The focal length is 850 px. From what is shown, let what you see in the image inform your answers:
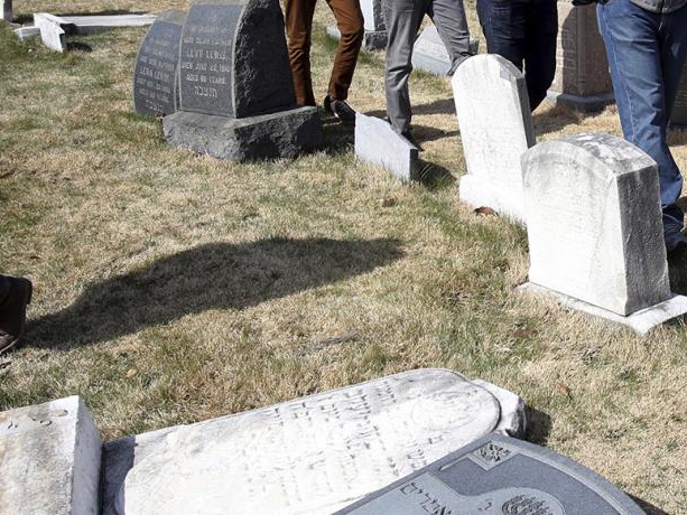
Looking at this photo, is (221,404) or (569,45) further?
(569,45)

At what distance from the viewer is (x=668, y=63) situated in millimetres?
4165

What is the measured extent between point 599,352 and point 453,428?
0.95 m

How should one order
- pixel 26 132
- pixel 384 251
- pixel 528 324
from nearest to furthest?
1. pixel 528 324
2. pixel 384 251
3. pixel 26 132

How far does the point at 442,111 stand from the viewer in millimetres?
7418

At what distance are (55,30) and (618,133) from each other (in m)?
7.14

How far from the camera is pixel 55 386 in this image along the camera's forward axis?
11.1 feet

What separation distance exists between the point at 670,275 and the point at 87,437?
8.83 ft

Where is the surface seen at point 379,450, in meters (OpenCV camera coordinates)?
(0.11, 0.60, 2.65)

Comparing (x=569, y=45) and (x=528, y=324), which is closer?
(x=528, y=324)

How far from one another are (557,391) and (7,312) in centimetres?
227

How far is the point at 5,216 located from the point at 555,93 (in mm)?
4585

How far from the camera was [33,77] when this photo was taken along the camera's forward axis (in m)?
9.20

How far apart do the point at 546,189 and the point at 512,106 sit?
0.92 metres

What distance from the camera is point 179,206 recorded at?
5255mm

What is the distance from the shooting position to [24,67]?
9.70 metres

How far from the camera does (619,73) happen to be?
4.19 m

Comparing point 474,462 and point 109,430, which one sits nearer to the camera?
point 474,462

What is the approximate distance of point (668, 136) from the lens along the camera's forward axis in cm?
611

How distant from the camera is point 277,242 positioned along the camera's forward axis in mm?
4642

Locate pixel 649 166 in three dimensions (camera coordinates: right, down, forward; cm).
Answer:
(121, -36, 335)

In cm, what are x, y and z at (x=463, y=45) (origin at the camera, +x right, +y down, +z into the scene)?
(83, -147, 588)

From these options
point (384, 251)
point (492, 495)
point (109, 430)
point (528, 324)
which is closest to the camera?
point (492, 495)
